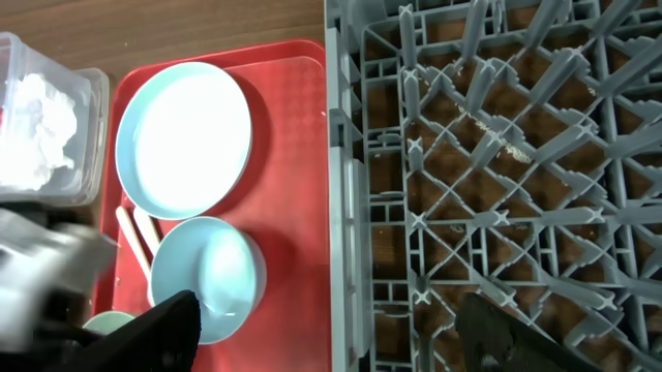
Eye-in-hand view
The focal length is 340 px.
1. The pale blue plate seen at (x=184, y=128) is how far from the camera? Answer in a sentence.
The pale blue plate seen at (x=184, y=128) sits 15.8 in from the camera.
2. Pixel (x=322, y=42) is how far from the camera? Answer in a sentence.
Pixel (x=322, y=42) sits 14.5 in from the camera.
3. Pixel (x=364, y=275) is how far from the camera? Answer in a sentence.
Pixel (x=364, y=275) sits 11.2 in from the camera.
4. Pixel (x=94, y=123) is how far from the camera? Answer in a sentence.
Pixel (x=94, y=123) sits 17.4 in from the camera.
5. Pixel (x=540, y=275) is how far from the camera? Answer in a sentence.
Pixel (x=540, y=275) sits 10.5 in from the camera.
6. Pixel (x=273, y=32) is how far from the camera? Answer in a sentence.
Pixel (x=273, y=32) sits 15.4 in from the camera.
